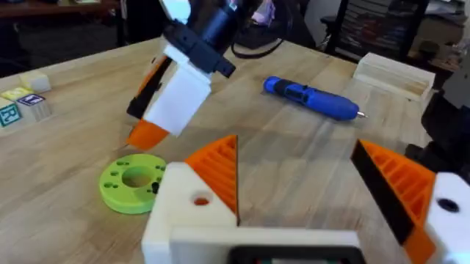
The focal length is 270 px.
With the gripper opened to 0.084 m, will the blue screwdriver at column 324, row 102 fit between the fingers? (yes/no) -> Yes.
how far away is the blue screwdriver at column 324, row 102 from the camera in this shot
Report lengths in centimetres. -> 54.7 cm.
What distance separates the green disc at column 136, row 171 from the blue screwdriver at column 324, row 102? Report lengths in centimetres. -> 38.7 cm.
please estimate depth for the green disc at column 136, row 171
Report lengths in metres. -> 0.351 m.
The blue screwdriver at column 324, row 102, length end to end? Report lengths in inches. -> 9.1 in.
